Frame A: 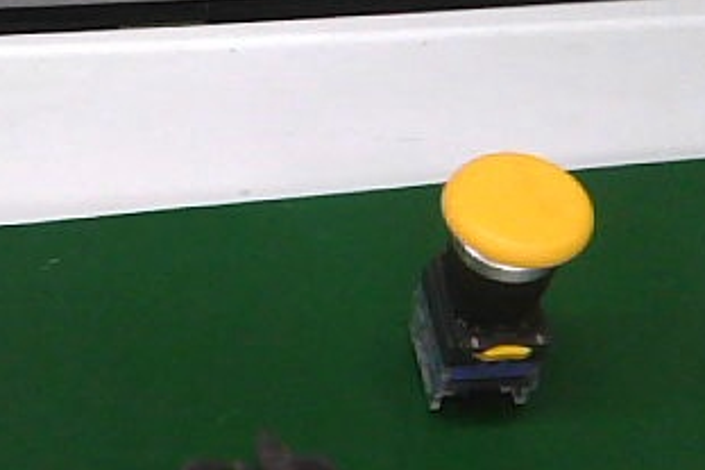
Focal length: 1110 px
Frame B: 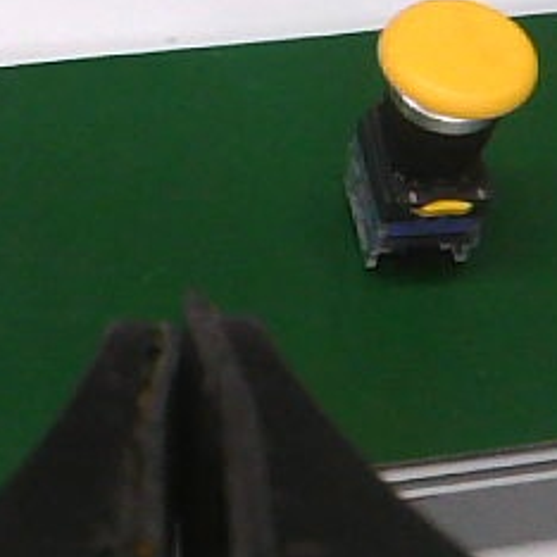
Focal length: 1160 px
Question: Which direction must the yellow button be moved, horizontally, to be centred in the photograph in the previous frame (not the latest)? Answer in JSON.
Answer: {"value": "left"}

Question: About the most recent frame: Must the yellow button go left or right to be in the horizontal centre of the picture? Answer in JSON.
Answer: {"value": "left"}

